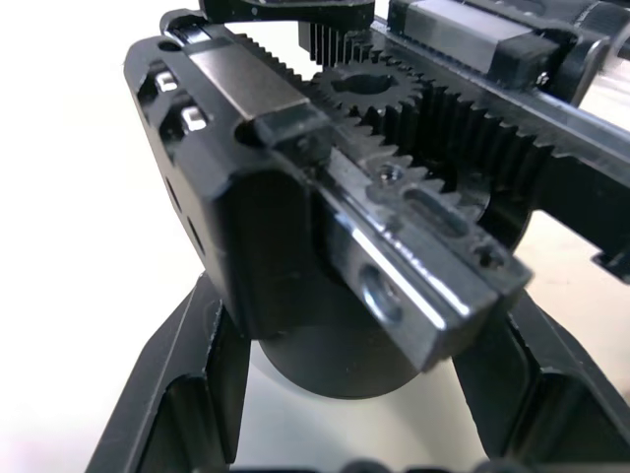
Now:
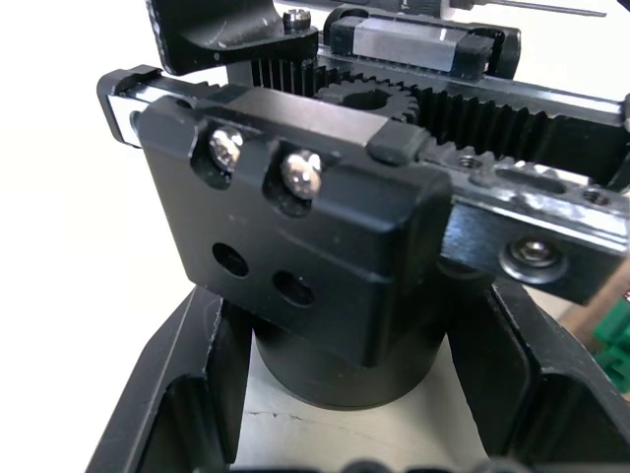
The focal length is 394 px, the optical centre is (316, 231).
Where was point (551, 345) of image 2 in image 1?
on the gripper
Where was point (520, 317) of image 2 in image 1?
on the gripper
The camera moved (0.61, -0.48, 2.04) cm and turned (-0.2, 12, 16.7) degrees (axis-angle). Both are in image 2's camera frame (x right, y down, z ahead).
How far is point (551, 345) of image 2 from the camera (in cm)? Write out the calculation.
Match in image 1: it moves with the camera, so can't triangulate
Depth ≈ 6.1 cm
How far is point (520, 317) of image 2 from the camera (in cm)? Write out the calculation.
Match in image 1: it moves with the camera, so can't triangulate
Depth ≈ 6.5 cm
